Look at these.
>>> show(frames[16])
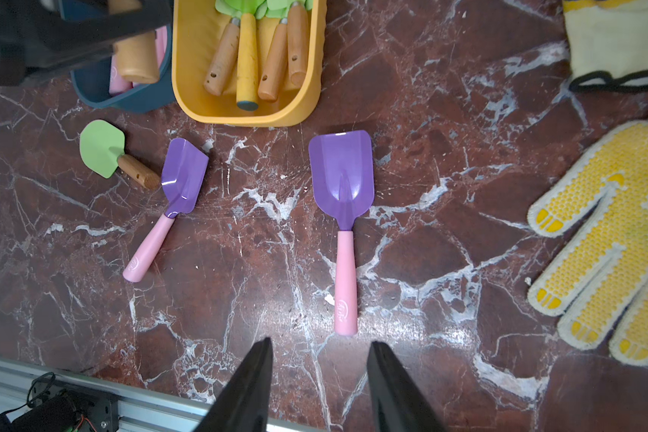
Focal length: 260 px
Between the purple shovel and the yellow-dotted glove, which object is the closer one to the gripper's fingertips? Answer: the purple shovel
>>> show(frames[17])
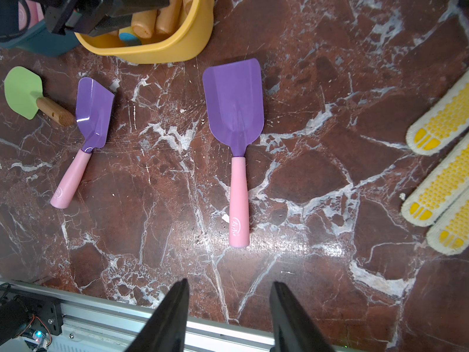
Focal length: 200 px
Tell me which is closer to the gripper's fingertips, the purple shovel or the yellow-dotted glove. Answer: the yellow-dotted glove
